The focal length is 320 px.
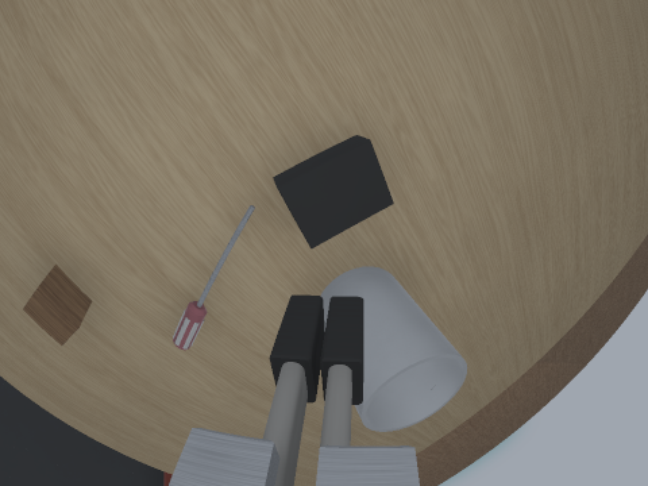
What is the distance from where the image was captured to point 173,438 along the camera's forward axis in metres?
0.28

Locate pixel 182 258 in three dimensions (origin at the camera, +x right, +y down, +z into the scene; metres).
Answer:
(-0.096, 0.010, 0.200)

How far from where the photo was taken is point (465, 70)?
190 millimetres

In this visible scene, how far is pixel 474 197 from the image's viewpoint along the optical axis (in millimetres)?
242

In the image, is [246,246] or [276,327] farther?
[276,327]

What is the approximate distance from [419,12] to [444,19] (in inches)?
0.83

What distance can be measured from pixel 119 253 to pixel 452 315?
0.994 ft

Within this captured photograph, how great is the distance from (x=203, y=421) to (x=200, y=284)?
0.562 feet

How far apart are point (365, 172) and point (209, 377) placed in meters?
0.21

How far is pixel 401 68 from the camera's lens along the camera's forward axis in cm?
18.1

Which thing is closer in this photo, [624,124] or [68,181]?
[68,181]

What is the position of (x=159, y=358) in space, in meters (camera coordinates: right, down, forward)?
(-0.140, 0.095, 0.229)

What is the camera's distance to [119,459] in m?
0.35

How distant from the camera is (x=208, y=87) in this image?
6.27 inches

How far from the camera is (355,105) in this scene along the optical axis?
0.19 meters

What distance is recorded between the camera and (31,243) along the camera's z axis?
16.1cm

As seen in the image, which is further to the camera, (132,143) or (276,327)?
(276,327)

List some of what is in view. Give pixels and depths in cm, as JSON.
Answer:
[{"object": "mug", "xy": [398, 351], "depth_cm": 16.3}, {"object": "block", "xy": [335, 189], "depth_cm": 18.2}, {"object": "screwdriver", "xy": [196, 307], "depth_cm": 20.6}]
